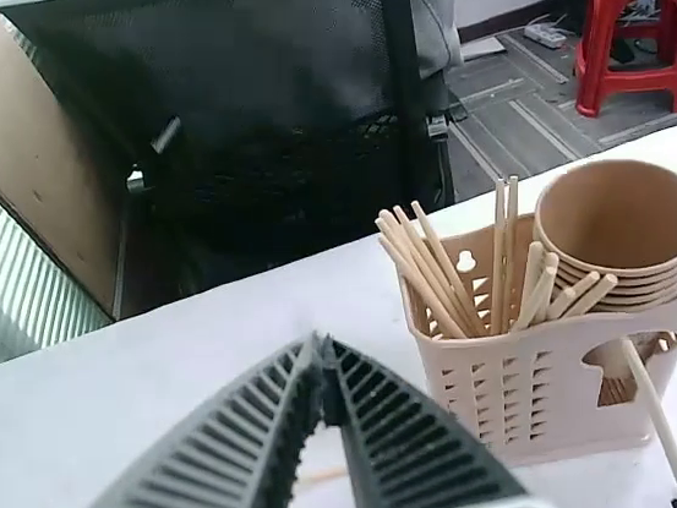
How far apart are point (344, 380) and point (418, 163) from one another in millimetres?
749

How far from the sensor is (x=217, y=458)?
93 millimetres

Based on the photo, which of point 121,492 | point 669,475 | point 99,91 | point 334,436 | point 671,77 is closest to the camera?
point 121,492

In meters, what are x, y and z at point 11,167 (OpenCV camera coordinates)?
(-0.541, -0.144, 0.930)

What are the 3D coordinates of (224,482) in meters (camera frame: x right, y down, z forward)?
(-0.018, 0.036, 0.088)

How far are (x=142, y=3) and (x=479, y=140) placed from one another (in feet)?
4.397

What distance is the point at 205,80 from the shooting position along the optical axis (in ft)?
2.341

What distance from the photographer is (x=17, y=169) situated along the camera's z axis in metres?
0.942

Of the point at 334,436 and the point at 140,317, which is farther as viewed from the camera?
the point at 140,317

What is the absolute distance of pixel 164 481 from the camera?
3.45 inches

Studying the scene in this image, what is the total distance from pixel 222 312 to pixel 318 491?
0.211 m

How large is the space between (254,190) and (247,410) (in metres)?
0.761

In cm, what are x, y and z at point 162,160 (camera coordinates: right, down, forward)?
(-25.2, -13.3, 79.5)

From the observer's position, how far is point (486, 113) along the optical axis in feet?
6.102

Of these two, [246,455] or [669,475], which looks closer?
[246,455]

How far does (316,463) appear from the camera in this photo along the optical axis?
40.7 cm

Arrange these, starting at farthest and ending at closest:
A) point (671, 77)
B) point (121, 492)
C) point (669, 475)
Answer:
point (671, 77)
point (669, 475)
point (121, 492)

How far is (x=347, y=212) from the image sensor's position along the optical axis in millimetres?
896

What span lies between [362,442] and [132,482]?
0.124ft

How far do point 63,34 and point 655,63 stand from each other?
1716 mm

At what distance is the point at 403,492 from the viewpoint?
0.286 feet

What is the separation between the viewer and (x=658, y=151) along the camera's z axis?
511mm
